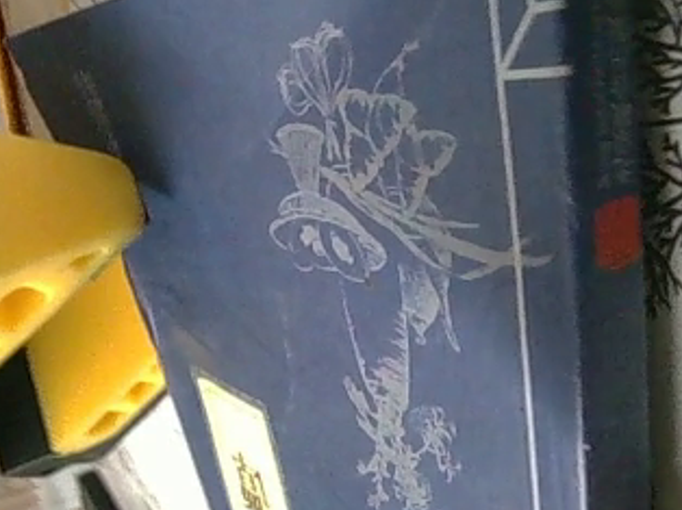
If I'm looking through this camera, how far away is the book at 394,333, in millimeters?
108 millimetres
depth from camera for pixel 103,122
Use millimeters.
167 millimetres
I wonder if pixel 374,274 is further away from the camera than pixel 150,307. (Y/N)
N
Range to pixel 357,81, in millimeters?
95 millimetres
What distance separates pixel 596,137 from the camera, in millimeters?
76 millimetres
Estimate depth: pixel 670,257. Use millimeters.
88 millimetres
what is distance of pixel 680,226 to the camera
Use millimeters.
86 millimetres
